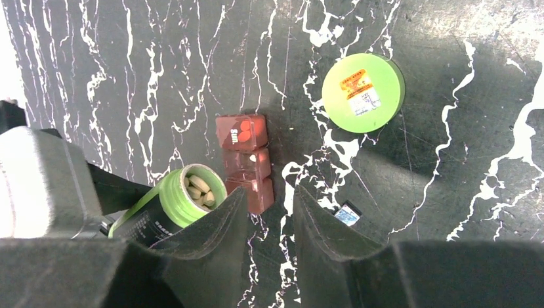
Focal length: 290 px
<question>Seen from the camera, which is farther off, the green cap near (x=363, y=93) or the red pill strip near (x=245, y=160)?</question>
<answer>Probably the red pill strip.</answer>
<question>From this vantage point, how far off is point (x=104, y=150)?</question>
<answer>0.414 m from the camera.</answer>
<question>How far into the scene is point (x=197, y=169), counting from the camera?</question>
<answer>Around 0.215 m.</answer>
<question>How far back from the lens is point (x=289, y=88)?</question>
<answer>I'd say 0.223 m.</answer>
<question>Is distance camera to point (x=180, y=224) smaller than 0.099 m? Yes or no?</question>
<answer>No.</answer>
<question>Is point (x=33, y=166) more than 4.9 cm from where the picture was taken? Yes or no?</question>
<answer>Yes.</answer>
